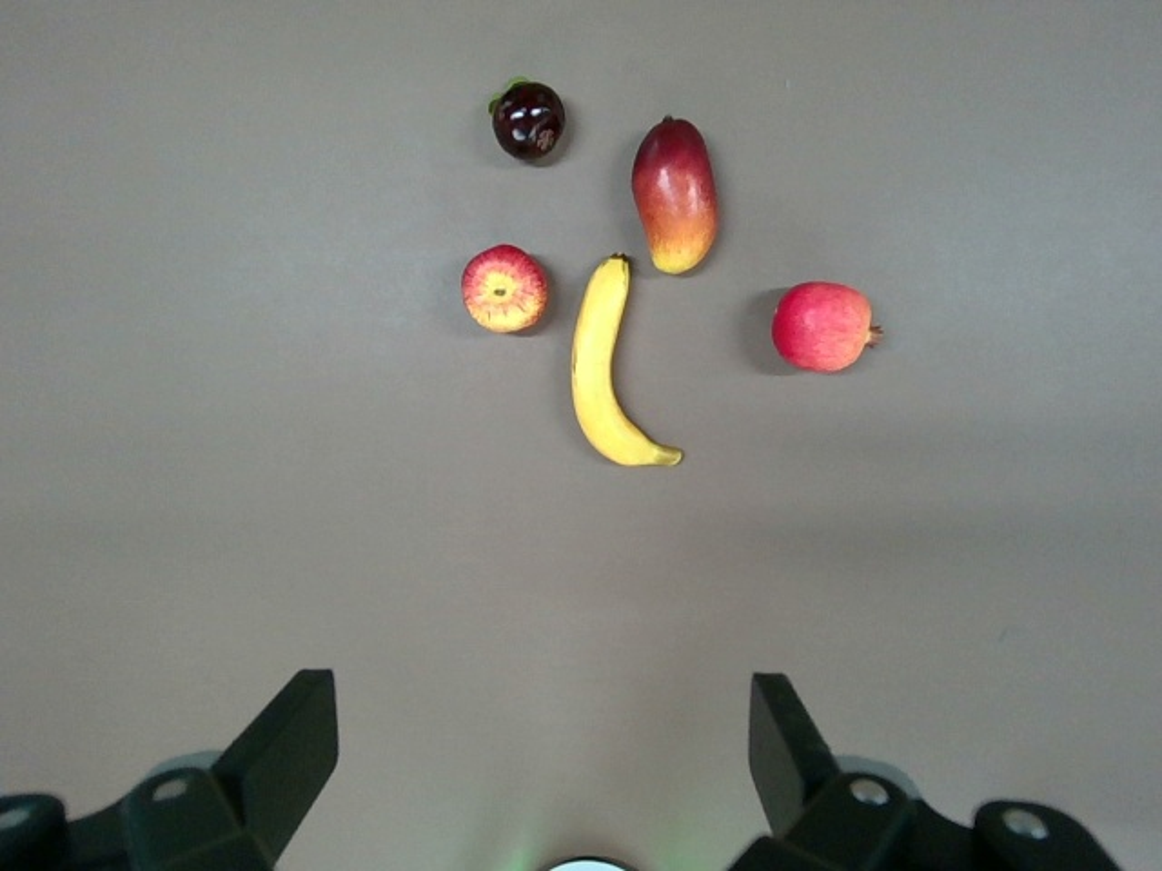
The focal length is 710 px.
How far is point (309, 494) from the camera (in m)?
0.690
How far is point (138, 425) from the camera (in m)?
0.692
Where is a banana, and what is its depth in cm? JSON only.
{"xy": [607, 427], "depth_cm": 62.0}
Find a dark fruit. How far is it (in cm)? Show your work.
Pixel: (527, 113)
Opposite edges: (502, 146), (554, 93)
Apparent size = sqrt((554 - 502)^2 + (146 - 93)^2) = 74 px
Physical size ≈ 6.0 cm
Distance from the camera = focal length * physical size / apparent size = 710 * 6.0 / 74 = 57.6 cm
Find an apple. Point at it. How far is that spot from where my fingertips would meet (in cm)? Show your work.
Where the fingertips would meet: pixel (542, 709), depth ≈ 16.4 cm
Apple: pixel (502, 282), depth ≈ 57.9 cm
Ahead = object depth - fingertip depth = 57.9 - 16.4 = 41.5 cm
Right of the fingertips ≈ -5.9 cm
Down from the fingertips ≈ -19.5 cm
Distance = sqrt(ahead^2 + right^2 + down^2) = sqrt(41.5^2 + (-5.9)^2 + (-19.5)^2) = 46.2 cm
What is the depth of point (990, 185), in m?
0.593
